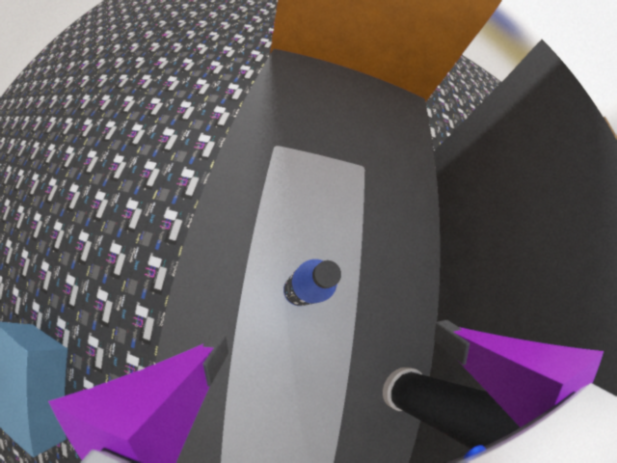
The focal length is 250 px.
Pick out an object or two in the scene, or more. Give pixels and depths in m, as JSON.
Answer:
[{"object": "bottle", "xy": [307, 285], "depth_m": 0.294}]

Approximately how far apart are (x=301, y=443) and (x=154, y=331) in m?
1.105

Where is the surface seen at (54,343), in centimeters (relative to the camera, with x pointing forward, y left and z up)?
(82.9, 148.9, -65.8)

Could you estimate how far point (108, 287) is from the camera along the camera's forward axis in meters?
1.092

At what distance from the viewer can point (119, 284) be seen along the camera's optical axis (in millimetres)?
1117

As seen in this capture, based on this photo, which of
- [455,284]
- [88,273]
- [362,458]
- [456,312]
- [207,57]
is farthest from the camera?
[207,57]

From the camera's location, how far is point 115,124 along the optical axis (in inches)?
55.38

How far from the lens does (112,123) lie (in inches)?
55.27

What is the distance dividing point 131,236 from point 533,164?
1789mm

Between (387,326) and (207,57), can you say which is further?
(207,57)

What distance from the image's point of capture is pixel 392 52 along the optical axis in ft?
1.962

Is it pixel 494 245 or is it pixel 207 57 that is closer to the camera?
pixel 494 245

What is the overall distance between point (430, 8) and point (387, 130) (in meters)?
0.391

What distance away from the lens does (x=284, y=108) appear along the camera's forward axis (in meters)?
0.572

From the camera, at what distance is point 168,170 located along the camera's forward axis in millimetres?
1390

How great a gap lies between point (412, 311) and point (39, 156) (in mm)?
2682

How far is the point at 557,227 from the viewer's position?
1.195ft

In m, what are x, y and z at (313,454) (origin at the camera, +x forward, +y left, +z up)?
(0.338, -0.010, -0.412)
